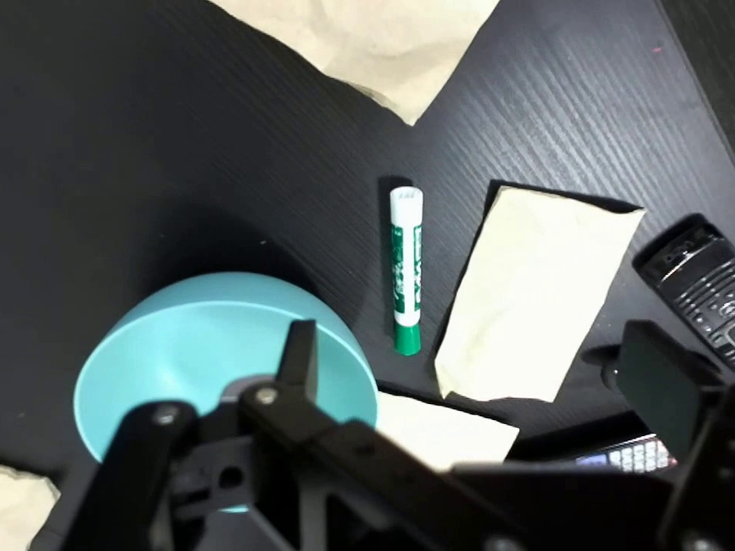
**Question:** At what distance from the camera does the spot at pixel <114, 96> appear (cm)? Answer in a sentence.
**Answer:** The spot at pixel <114, 96> has a depth from the camera of 28.1 centimetres.

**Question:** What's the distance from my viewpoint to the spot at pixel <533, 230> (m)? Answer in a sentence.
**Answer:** From the viewpoint of this photo, the spot at pixel <533, 230> is 0.353 metres away.

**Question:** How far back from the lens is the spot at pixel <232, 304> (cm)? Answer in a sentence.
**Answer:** The distance from the camera to the spot at pixel <232, 304> is 27.8 centimetres.

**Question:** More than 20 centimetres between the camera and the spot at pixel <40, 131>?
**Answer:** Yes.

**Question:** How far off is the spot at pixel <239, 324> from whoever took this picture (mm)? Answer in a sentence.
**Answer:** The spot at pixel <239, 324> lies at roughly 365 millimetres from the camera.

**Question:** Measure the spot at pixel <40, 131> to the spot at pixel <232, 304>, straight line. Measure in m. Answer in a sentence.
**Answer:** Going straight from the spot at pixel <40, 131> to the spot at pixel <232, 304> covers 0.134 metres.

